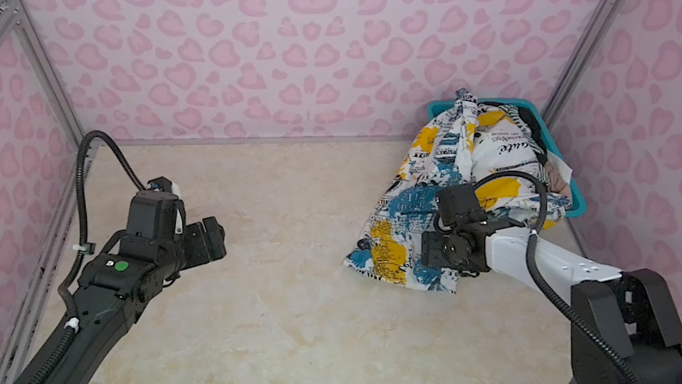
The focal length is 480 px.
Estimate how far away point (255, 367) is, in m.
0.870
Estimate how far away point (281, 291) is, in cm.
97.0
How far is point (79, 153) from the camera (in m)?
0.604
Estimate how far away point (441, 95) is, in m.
1.165
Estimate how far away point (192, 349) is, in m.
0.892
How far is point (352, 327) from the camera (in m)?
0.918
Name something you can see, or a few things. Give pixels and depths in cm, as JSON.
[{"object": "white yellow blue printed garment", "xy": [465, 143], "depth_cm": 95.5}, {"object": "teal plastic laundry basket", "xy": [433, 109], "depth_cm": 115.9}]
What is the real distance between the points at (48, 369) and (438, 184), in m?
0.774
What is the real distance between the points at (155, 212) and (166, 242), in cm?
5.1
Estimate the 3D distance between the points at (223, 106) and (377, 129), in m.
0.403
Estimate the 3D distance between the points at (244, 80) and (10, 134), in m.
0.512
